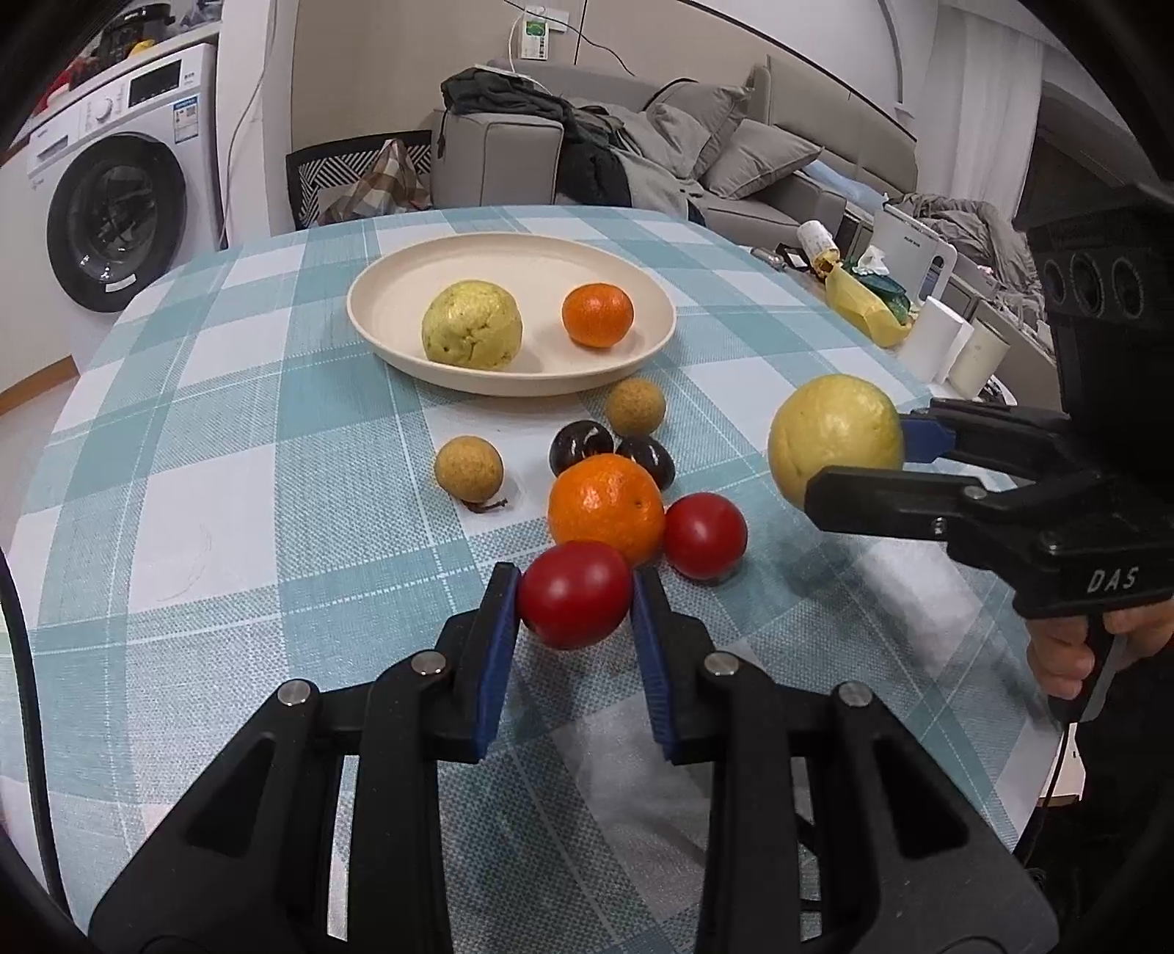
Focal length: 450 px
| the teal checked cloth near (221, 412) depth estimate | 7 inches |
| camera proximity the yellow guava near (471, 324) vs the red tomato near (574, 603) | The red tomato |
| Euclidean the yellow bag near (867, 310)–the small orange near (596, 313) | 22 inches |
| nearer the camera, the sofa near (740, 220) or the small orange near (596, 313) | The small orange |
